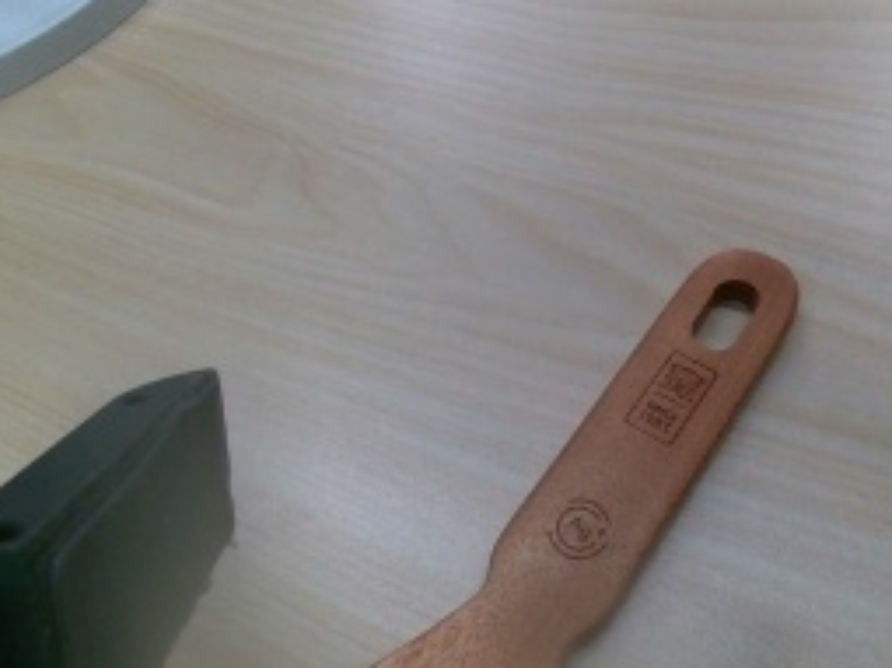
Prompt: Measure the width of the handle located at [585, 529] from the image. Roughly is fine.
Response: My estimate is 1 in.

